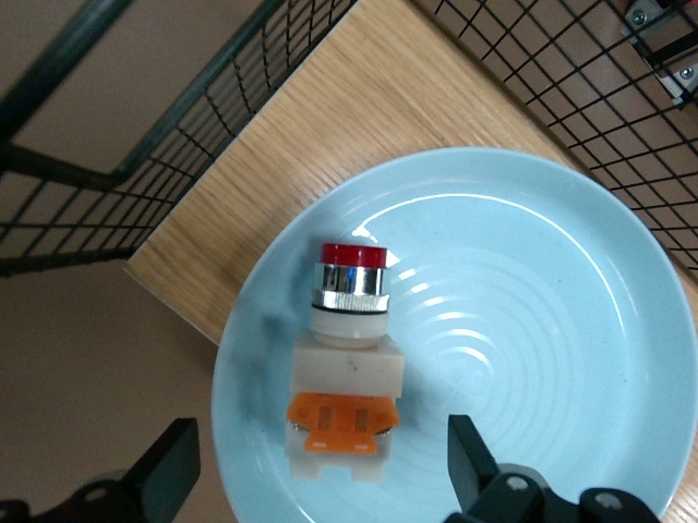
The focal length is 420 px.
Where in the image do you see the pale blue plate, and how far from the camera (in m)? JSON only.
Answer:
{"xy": [536, 327], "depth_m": 0.172}

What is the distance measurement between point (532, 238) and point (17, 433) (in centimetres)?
37.2

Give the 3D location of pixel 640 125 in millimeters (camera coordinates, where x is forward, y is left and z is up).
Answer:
(344, -237, 116)

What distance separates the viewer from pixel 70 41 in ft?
0.245

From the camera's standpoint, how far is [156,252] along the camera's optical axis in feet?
0.519

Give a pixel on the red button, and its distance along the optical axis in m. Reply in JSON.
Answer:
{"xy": [343, 361], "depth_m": 0.136}

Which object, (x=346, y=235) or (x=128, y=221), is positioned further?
(x=128, y=221)

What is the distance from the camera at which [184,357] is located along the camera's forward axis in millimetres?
318

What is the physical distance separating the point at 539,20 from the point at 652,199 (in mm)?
173

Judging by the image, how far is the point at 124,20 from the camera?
296 millimetres

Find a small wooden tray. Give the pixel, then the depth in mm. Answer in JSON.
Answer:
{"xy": [327, 131], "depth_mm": 162}

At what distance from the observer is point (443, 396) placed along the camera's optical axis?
0.560ft

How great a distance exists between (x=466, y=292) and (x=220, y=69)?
117 mm

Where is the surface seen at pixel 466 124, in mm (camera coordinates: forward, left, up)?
(168, -45, 56)

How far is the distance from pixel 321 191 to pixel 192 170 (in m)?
0.052

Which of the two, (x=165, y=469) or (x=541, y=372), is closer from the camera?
(x=165, y=469)

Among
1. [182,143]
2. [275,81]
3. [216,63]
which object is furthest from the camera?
[275,81]

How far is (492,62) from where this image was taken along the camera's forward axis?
32.5 cm

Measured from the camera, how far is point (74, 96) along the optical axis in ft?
0.972

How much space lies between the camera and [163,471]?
0.122 meters
